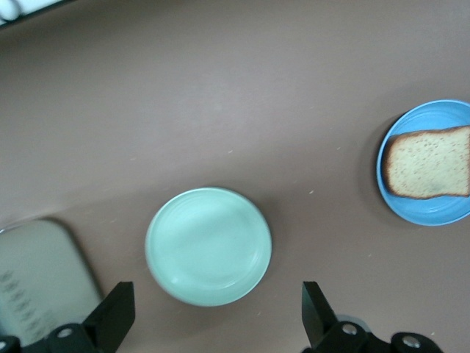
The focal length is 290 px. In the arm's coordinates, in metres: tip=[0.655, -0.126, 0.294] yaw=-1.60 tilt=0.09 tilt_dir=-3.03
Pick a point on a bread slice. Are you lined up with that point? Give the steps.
Bread slice: pixel (427, 163)
Going straight down, the gripper lands at: (228, 184)
Offset right in the image ≈ 0.311 m
Offset up in the image ≈ 0.030 m
Image right, in the arm's axes = (cos(yaw), sin(yaw)) = (cos(-1.60), sin(-1.60)) = (-0.029, -1.000)
Image up, in the arm's axes = (-sin(yaw), cos(yaw)) = (1.000, -0.029)
Move = offset right · image right + offset up · image up = 0.311 · (-0.029, -1.000) + 0.030 · (1.000, -0.029) = (0.021, -0.312) m
New position = tip + move = (0.655, -0.126) + (0.021, -0.312) = (0.676, -0.438) m
Distance to move = √(0.021² + (-0.312)²) = 0.313 m
Lined up (within 0.02 m)? 0.313 ≥ 0.02, so no
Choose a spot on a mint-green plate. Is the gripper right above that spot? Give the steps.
Mint-green plate: pixel (208, 243)
Going straight down, the gripper lands at: (228, 184)
Offset right in the image ≈ -0.036 m
Offset up in the image ≈ -0.097 m
Image right, in the arm's axes = (cos(yaw), sin(yaw)) = (cos(-1.60), sin(-1.60)) = (-0.029, -1.000)
Image up, in the arm's axes = (-sin(yaw), cos(yaw)) = (1.000, -0.029)
Move = offset right · image right + offset up · image up = -0.036 · (-0.029, -1.000) + (-0.097) · (1.000, -0.029) = (-0.096, 0.039) m
New position = tip + move = (0.655, -0.126) + (-0.096, 0.039) = (0.559, -0.087) m
Distance to move = √((-0.096)² + 0.039²) = 0.104 m
Lined up (within 0.02 m)? 0.104 ≥ 0.02, so no
